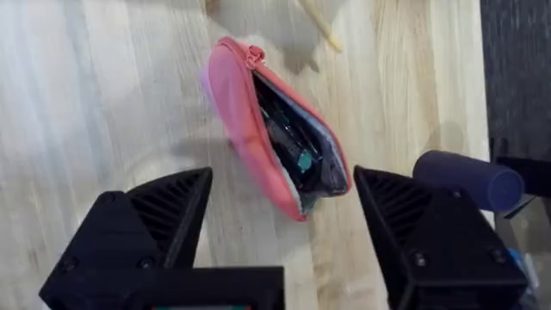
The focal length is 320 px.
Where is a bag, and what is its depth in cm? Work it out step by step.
Pixel: (281, 137)
Opposite edges: (217, 42), (321, 197)
Apparent span = √((321 - 217)² + (197 - 42)²) = 187 px
True span ≈ 22.3 cm
Distance = focal length × true span / apparent span = 320 × 22.3 / 187 = 38.2 cm
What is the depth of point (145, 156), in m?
0.39
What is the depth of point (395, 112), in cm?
46.0
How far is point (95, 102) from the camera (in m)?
0.37
